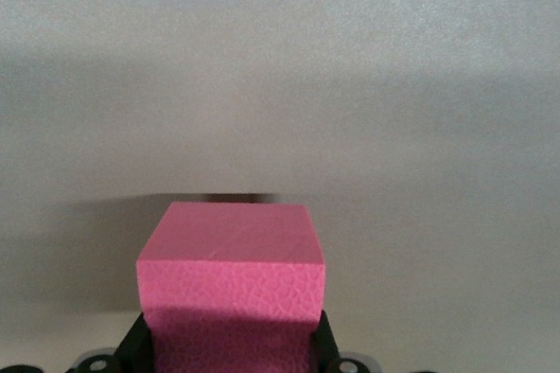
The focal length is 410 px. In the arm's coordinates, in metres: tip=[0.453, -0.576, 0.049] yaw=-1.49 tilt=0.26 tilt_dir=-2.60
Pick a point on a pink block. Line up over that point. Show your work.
Pink block: at (231, 272)
Spot straight below the gripper: (234, 342)
Gap right in the picture ≈ 0.001 m
Gap up in the picture ≈ 0.044 m
Picture right, in the arm's axes = (cos(yaw), sin(yaw)) = (cos(-1.49), sin(-1.49)) = (0.081, -0.997)
Picture up, in the arm's axes = (-sin(yaw), cos(yaw)) = (0.997, 0.081)
Move = gap right · picture right + gap up · picture up = 0.001 · (0.081, -0.997) + 0.044 · (0.997, 0.081) = (0.044, 0.003) m
New position = tip + move = (0.453, -0.576) + (0.044, 0.003) = (0.497, -0.573) m
Distance to move = √(0.044² + 0.003²) = 0.044 m
Lined up before the move (within 0.02 m)? 0.044 ≥ 0.02, so no
